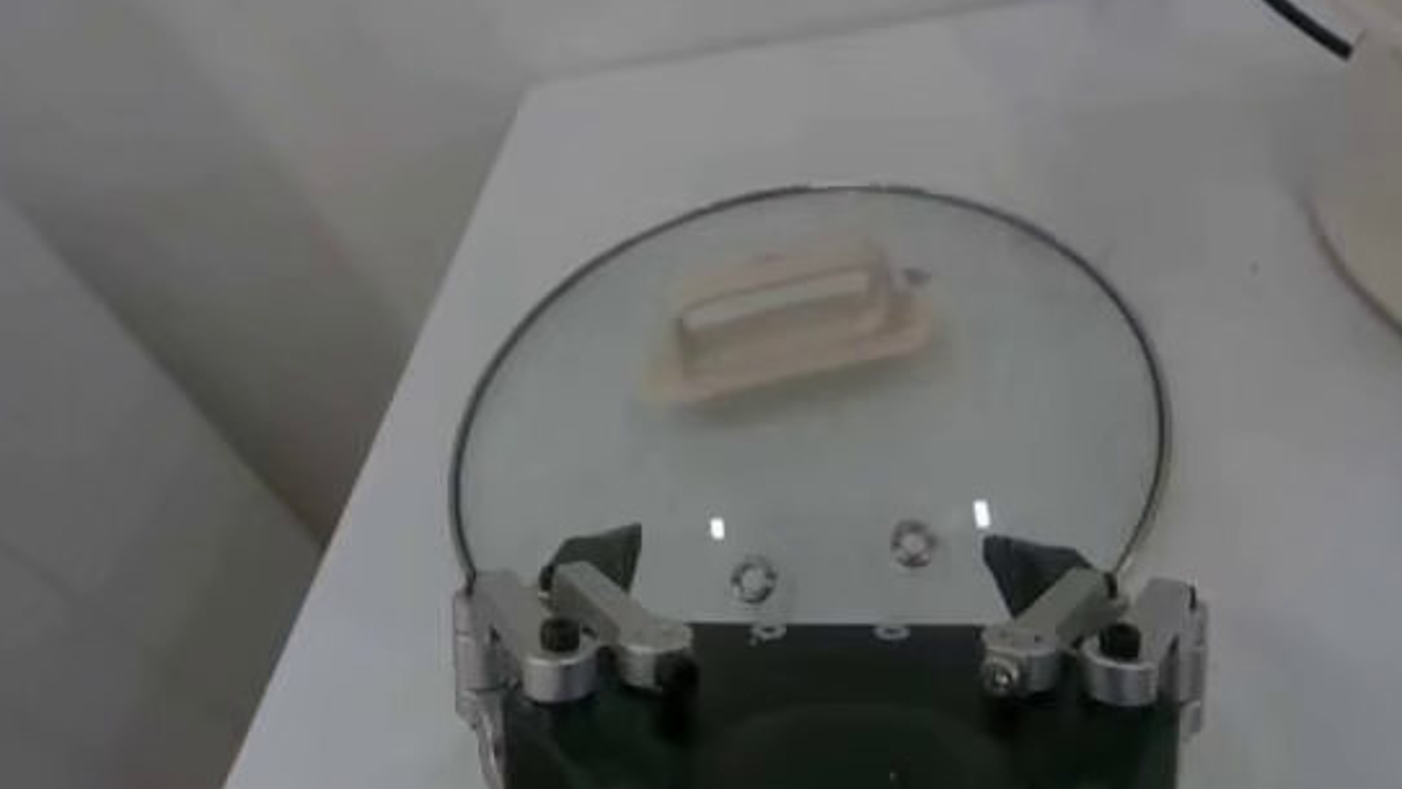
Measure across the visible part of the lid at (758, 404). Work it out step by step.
Physical size ≈ 28.5 cm
Edges: (469, 404), (1165, 404)
Size in the image = 1165 - 469 = 696 px
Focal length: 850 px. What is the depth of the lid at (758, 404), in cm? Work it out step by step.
Distance from the camera = focal length * physical size / size in the image = 850 * 28.5 / 696 = 34.8 cm
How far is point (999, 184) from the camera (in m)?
0.434
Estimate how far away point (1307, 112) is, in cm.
43.7
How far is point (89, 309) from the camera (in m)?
0.569
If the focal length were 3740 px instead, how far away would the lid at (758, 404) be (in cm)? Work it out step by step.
Distance from the camera = focal length * physical size / size in the image = 3740 * 28.5 / 696 = 153.1 cm
